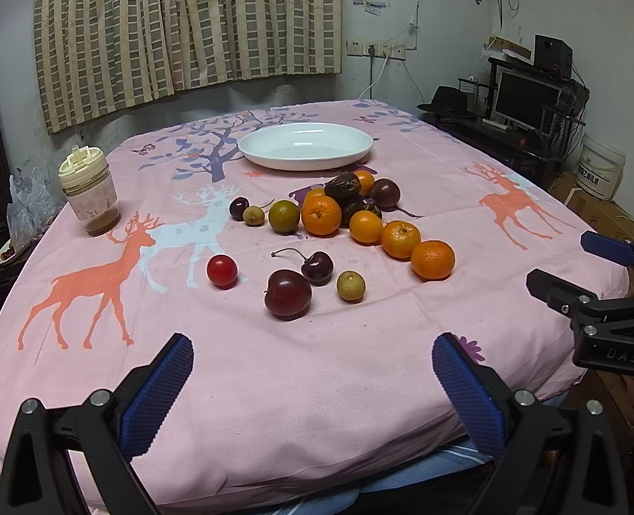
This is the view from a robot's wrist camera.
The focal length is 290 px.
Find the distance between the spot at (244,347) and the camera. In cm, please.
21.2 cm.
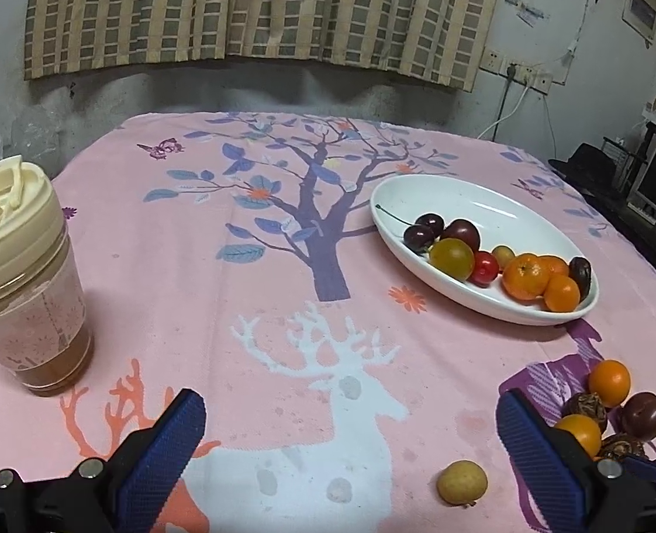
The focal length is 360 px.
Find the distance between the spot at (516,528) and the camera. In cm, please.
13.6 cm.
